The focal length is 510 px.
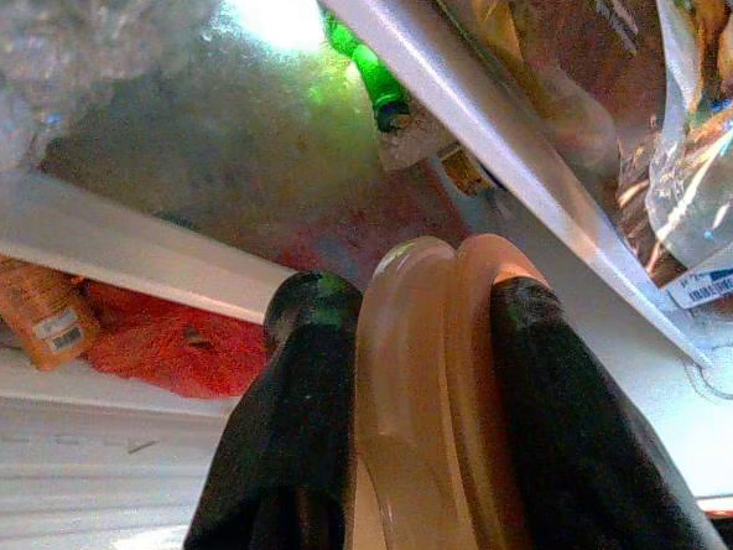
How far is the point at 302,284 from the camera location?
93 mm

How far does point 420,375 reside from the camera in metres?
0.073

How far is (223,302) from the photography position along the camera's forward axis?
0.258m

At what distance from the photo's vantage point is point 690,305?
31.9cm

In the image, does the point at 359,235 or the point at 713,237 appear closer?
the point at 713,237

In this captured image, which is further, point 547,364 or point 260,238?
point 260,238

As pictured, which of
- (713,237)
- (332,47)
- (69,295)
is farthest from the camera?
(332,47)

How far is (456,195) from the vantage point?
0.588 meters

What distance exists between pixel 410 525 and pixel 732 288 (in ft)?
1.049

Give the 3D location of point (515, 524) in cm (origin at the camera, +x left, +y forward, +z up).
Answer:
(-1.8, 6.1, -3.1)

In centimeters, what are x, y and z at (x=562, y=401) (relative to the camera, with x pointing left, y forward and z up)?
(-2.3, 6.0, -1.5)

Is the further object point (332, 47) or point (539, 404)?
point (332, 47)

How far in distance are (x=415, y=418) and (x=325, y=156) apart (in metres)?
0.389

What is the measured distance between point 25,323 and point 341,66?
34.3 cm

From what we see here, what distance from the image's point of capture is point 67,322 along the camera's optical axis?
360mm

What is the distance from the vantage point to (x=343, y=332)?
74 millimetres

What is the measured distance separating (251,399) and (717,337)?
0.466m

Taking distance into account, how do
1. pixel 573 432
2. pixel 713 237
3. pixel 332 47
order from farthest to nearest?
pixel 332 47 → pixel 713 237 → pixel 573 432

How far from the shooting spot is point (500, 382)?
0.070 metres

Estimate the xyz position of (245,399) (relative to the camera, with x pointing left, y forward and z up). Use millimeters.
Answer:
(16, 67, -16)

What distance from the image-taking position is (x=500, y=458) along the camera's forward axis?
0.065 metres

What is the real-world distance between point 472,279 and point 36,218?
0.183 metres
